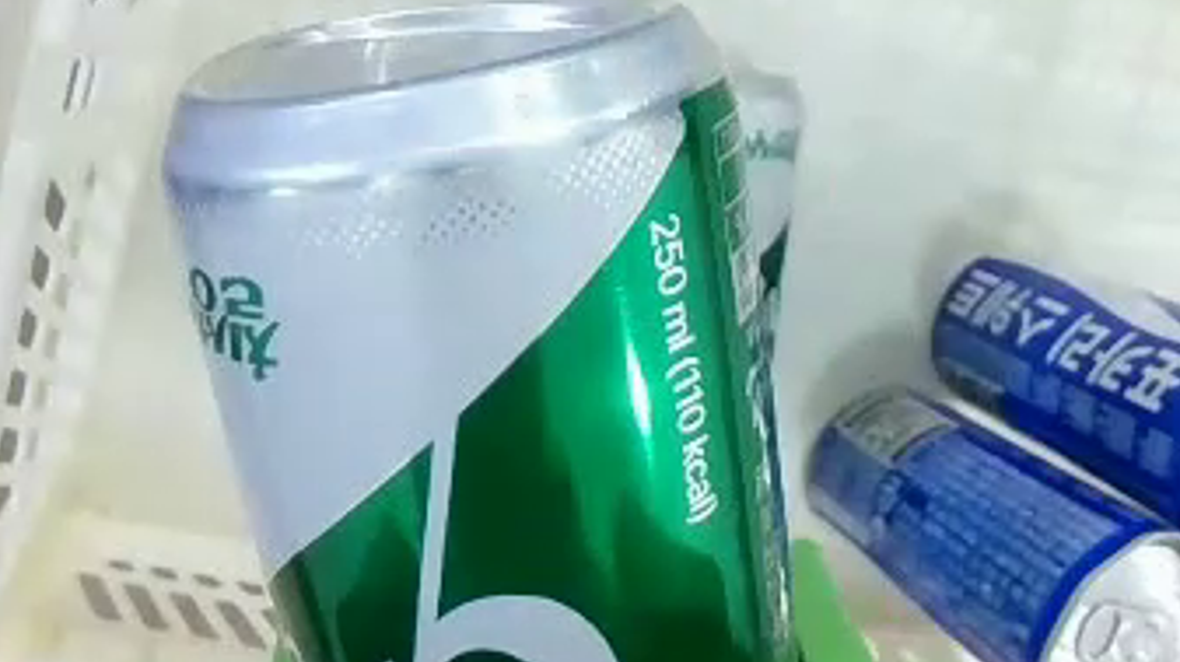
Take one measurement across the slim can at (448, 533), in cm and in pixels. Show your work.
True size ≈ 4.6 cm
Opposite edges: (260, 544), (781, 515)
Size in the image = √((781 - 260)² + (544 - 515)²) = 522 px
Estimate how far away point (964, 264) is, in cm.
37.4
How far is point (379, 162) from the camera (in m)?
0.090
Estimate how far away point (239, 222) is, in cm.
9.5
